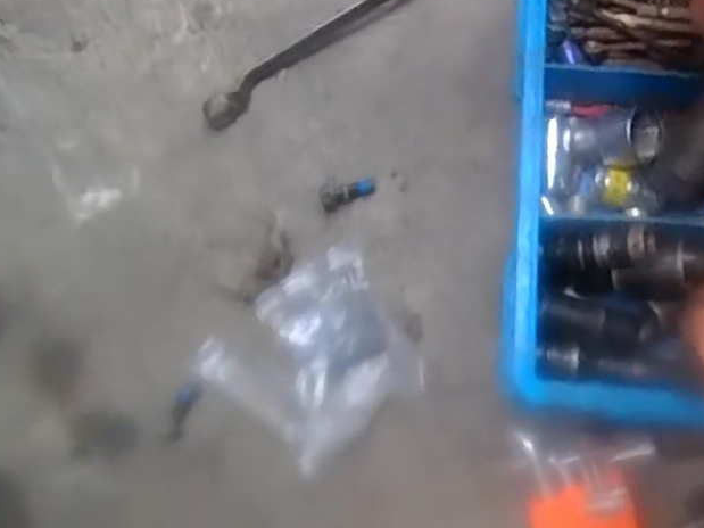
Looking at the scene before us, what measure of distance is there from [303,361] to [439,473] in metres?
0.093

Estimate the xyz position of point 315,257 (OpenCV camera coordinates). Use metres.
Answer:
(-0.020, -0.004, 0.438)

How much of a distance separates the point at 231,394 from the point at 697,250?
256 mm

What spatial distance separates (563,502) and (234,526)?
17.1cm

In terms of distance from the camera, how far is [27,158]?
0.468m

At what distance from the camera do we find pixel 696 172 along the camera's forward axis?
37.5 centimetres

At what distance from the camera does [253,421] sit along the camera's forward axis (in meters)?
0.422

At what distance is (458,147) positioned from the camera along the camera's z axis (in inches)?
17.82

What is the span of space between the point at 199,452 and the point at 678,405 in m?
0.247

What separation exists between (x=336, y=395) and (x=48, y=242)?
0.195 meters

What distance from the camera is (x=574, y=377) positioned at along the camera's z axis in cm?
38.4

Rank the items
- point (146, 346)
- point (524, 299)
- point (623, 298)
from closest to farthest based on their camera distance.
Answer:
point (524, 299)
point (623, 298)
point (146, 346)

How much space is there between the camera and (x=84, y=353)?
0.447 metres

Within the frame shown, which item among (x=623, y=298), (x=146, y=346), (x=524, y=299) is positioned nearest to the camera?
(x=524, y=299)

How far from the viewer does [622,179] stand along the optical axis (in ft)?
1.331

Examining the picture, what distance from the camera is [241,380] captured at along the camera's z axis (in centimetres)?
42.7

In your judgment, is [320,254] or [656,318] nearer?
[656,318]

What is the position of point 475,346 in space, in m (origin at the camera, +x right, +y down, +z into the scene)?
(0.068, 0.045, 0.419)

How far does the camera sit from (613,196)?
40.8cm

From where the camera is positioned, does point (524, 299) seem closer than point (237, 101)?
Yes

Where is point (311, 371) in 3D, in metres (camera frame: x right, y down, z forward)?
(-0.021, 0.057, 0.412)

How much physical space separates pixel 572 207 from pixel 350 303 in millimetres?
134

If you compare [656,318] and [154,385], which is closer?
[656,318]
